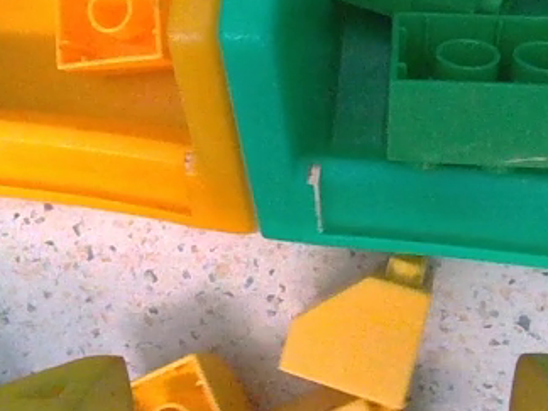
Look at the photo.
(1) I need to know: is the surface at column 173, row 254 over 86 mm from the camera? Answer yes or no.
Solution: Yes
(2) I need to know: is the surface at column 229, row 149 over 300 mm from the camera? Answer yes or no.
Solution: No
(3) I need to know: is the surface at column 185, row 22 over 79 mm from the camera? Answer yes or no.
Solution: Yes
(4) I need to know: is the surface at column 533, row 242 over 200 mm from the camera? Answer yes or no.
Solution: No
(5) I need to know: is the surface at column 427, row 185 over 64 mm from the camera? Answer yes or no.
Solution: Yes
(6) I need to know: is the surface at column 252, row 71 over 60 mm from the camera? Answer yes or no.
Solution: Yes
